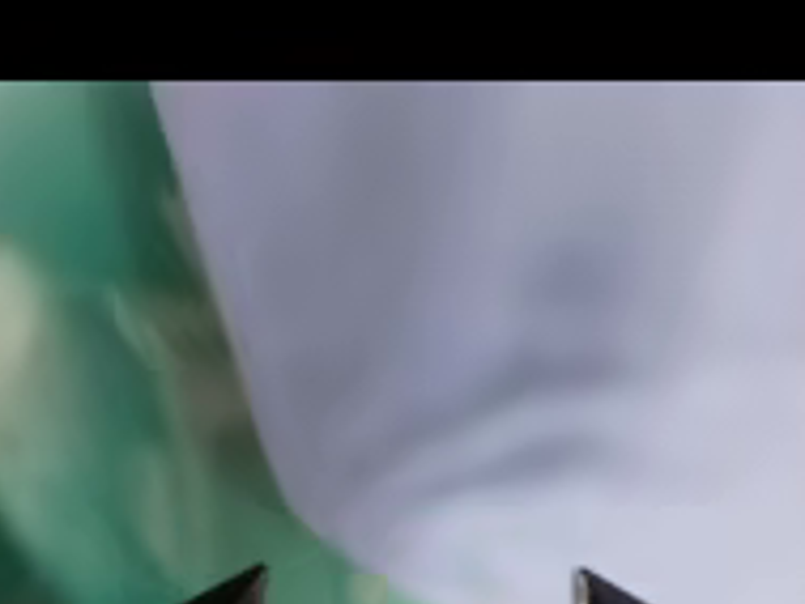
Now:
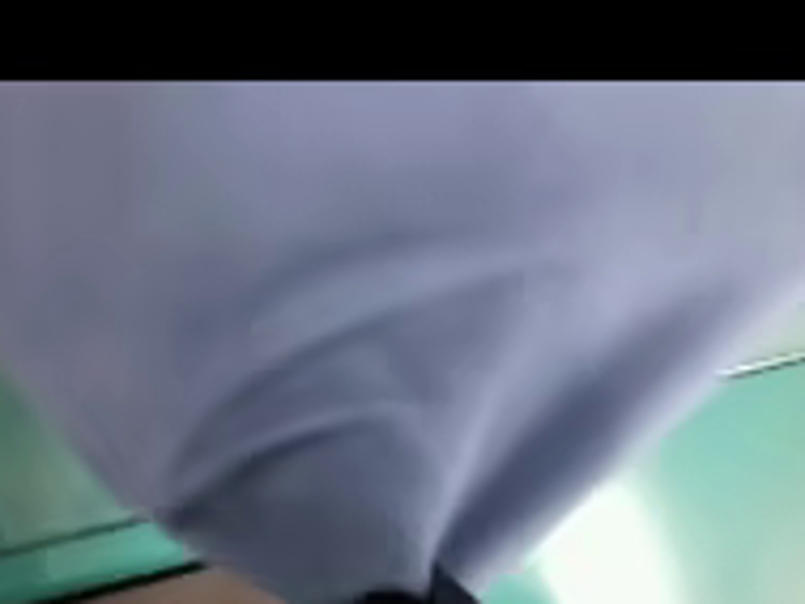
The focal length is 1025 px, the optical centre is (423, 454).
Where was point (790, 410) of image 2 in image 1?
out of view
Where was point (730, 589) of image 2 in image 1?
out of view
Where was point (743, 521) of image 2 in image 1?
out of view
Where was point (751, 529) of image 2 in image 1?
out of view
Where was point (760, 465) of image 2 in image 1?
out of view
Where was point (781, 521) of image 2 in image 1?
out of view
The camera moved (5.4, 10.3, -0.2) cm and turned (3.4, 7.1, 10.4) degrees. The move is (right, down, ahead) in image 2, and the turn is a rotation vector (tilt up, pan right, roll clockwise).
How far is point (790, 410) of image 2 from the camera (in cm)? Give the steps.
Match in image 1: out of view, so can't triangulate
Depth by eye ≈ 42.1 cm
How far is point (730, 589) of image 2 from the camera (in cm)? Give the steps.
Match in image 1: out of view, so can't triangulate
Depth by eye ≈ 45.8 cm
